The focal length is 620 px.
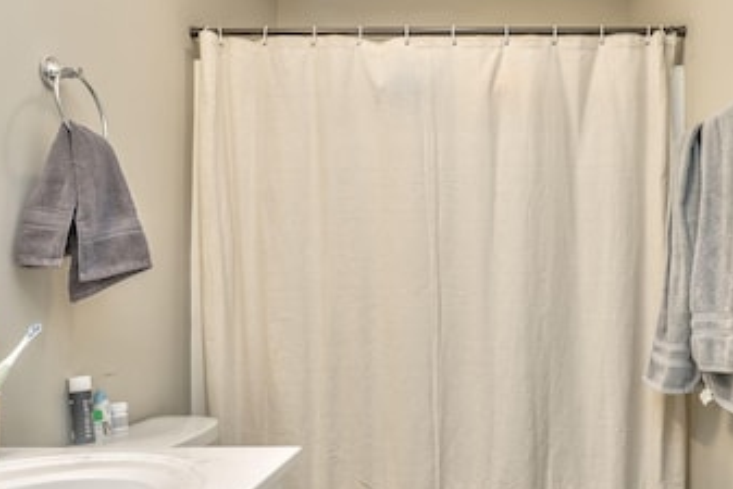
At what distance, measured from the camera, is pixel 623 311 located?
68.9 inches

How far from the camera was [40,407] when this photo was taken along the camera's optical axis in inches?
55.9

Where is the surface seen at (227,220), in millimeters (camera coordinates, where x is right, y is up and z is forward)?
(-398, 66, 2024)

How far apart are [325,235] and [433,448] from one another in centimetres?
73

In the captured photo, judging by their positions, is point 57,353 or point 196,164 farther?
point 196,164

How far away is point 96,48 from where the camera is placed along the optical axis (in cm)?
166

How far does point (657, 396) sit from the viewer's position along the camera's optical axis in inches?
67.2

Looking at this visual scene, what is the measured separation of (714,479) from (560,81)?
4.11 ft

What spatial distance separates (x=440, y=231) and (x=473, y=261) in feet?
0.45

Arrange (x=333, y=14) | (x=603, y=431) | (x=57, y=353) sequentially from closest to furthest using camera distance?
(x=57, y=353), (x=603, y=431), (x=333, y=14)

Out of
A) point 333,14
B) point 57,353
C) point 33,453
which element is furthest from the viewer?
point 333,14

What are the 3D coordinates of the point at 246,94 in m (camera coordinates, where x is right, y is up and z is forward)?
(-0.34, 0.45, 2.04)

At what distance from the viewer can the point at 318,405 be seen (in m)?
1.92

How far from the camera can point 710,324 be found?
4.34 ft

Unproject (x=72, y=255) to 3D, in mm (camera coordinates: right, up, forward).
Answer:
(-583, -29, 1438)

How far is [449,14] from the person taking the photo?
2.75m

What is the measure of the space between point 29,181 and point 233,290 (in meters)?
0.70

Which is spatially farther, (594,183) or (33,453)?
(594,183)

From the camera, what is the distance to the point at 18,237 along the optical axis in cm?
137

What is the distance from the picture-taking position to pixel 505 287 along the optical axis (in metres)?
1.84

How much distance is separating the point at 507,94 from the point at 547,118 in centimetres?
14

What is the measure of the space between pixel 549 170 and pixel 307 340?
906 millimetres

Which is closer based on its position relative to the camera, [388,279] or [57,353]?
[57,353]
